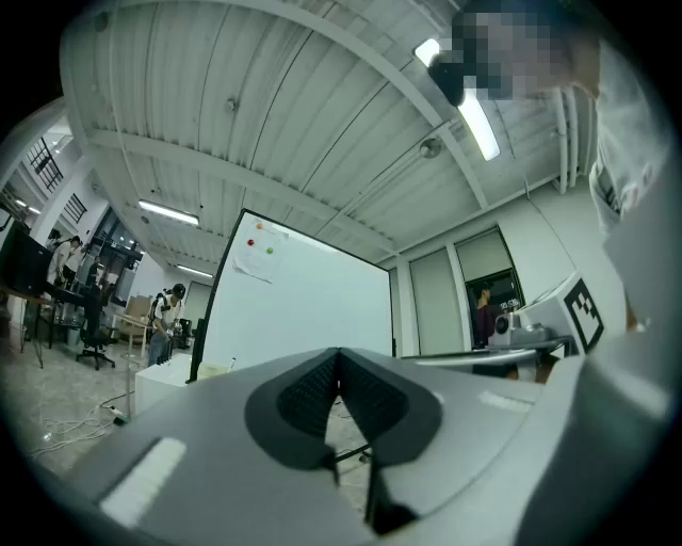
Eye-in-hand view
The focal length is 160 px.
further back: the whiteboard near (298, 310) or the spot at pixel (193, 236): the spot at pixel (193, 236)
range to the spot at pixel (426, 143): 1.0 meters
range offset the spot at pixel (277, 208) behind the spot at pixel (249, 278): 1.5 meters
camera-to-spot at pixel (464, 213) distance: 1.9 meters
the spot at pixel (195, 288) observed depth: 4.4 meters
